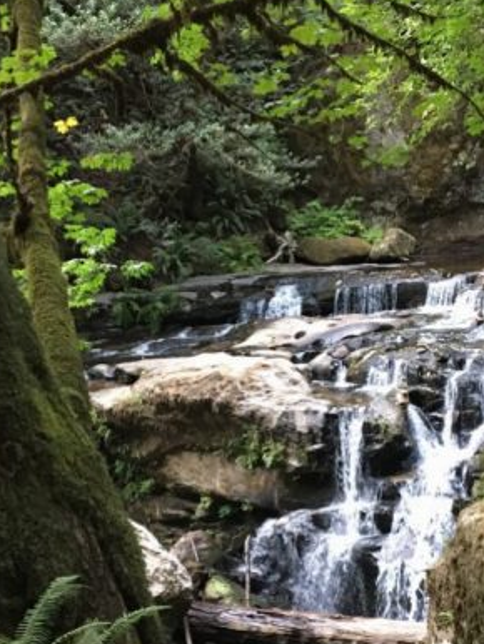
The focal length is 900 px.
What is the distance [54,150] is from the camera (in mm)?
21975

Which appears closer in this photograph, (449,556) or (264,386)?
(449,556)

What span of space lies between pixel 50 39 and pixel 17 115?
10.9 m

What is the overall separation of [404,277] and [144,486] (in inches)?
337

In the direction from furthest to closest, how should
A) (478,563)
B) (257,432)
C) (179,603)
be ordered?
(257,432), (179,603), (478,563)

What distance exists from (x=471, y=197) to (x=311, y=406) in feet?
44.8

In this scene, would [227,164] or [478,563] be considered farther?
[227,164]

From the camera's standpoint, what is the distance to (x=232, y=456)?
496 inches

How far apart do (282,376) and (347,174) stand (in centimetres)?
1361

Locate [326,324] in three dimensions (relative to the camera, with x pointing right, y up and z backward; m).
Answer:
(1.50, -0.07, -16.20)

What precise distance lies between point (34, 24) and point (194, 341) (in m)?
10.4

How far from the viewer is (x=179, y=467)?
13.1m

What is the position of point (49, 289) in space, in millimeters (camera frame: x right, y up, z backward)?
(-1399, 215, -6755)

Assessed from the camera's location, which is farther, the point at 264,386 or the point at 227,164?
the point at 227,164

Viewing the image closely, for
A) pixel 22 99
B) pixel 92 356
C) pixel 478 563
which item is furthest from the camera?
pixel 92 356

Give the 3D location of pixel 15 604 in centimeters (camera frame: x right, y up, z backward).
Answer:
(-99, -123, -384)

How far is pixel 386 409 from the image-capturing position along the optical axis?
40.2 ft

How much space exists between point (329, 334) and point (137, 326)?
204 inches

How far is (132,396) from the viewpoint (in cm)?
1379

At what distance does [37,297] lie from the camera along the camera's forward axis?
21.9 ft

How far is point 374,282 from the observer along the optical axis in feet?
61.4

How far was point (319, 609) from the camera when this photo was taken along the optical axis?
10.7 meters

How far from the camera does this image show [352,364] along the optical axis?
13.9m
